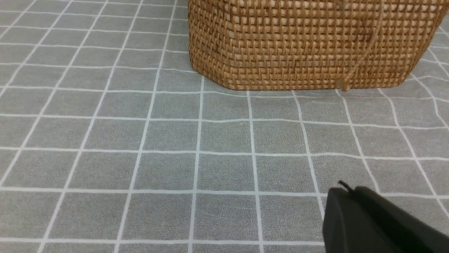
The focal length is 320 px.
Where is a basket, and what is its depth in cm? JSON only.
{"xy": [272, 45], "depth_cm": 28.1}
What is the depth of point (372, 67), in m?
0.309
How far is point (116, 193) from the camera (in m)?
0.223
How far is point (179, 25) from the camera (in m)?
0.402
